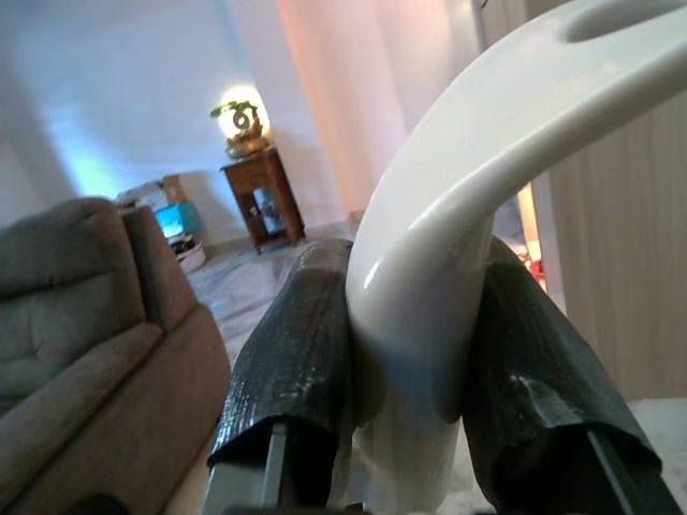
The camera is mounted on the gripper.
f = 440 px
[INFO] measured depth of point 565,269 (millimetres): 1052
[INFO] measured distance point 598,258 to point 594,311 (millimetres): 149
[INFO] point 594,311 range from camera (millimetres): 1079
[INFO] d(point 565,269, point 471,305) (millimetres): 1122
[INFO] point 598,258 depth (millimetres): 1020
